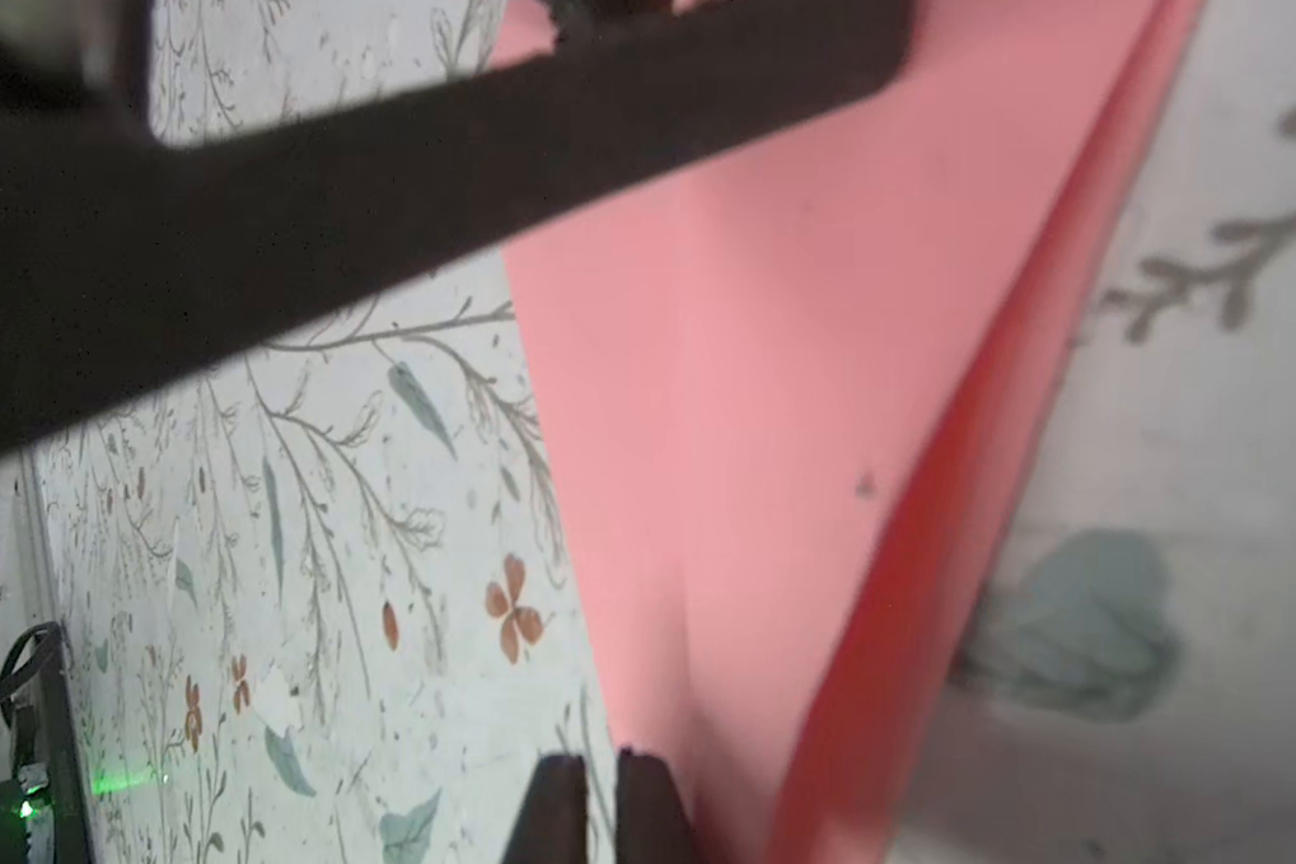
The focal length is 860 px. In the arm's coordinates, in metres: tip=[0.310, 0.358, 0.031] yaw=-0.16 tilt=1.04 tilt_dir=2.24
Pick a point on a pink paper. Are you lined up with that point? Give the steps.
Pink paper: pixel (758, 320)
Spot straight below the gripper: (674, 780)
Error right in the image ≈ 0.017 m
Error up in the image ≈ 0.049 m
Image right, in the arm's axes = (cos(yaw), sin(yaw)) = (cos(-0.16), sin(-0.16)) = (0.987, -0.159)
Image up, in the arm's axes = (-sin(yaw), cos(yaw)) = (0.159, 0.987)
Move = error right × image right + error up × image up = 0.017 × (0.987, -0.159) + 0.049 × (0.159, 0.987) = (0.025, 0.046) m
Target = tip + move = (0.310, 0.358) + (0.025, 0.046) = (0.335, 0.404) m
Length of the move = √(0.025² + 0.046²) = 0.052 m
Lined up (within 0.02 m)? 0.052 ≥ 0.02, so no
